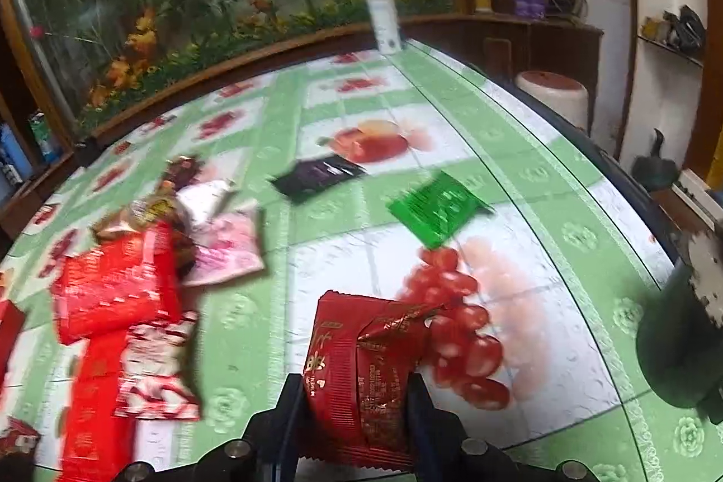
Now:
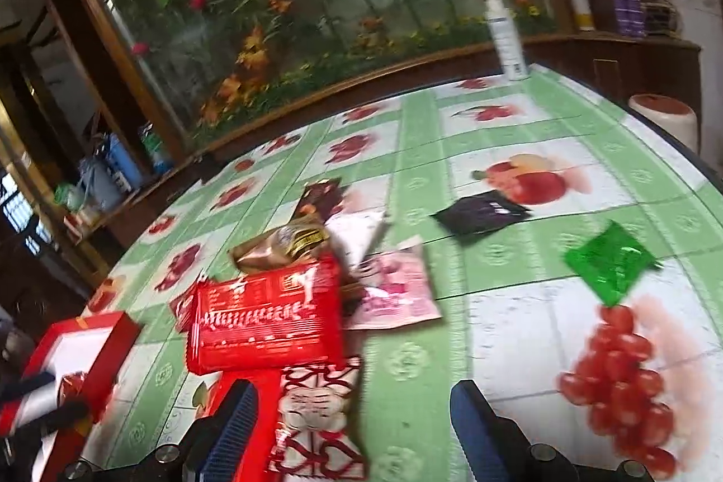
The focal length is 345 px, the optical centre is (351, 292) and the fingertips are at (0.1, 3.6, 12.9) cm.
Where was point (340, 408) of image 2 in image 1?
[174, 355]
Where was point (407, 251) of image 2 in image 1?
[240, 213]
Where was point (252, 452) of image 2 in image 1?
[103, 403]
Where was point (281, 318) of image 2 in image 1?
[124, 280]
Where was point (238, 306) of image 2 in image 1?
[93, 275]
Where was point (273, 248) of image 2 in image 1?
[126, 221]
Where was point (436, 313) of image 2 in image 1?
[260, 265]
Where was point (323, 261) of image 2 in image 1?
[158, 225]
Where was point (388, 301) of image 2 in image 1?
[216, 257]
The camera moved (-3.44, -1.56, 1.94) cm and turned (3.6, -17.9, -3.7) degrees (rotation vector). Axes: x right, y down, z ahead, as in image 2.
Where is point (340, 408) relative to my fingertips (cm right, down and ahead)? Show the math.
In image 1: (174, 355)
Lens distortion: too large to triangulate
Depth by eye ≈ 14.9 cm
Right of the camera ≈ -0.5 cm
Down from the camera ≈ 5.2 cm
Offset = (right, down, depth) − fingertips = (-0.5, 5.2, 14.9) − (0.1, 3.6, 12.9) = (-0.6, 1.6, 2.0) cm
Between the fingers? no
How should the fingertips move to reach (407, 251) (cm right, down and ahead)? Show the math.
In image 1: (240, 213)
Lens distortion: too large to triangulate
Depth by eye ≈ 20.8 cm
Right of the camera = (x − centre x) × depth ÷ focal length = (407 − 351) × 20.8 ÷ 345 = 3.4 cm
Down from the camera = (y − centre y) × depth ÷ focal length = (251 − 292) × 20.8 ÷ 345 = -2.5 cm
Offset = (right, down, depth) − fingertips = (3.4, -2.5, 20.8) − (0.1, 3.6, 12.9) = (3.3, -6.1, 7.9) cm
Between the fingers? no
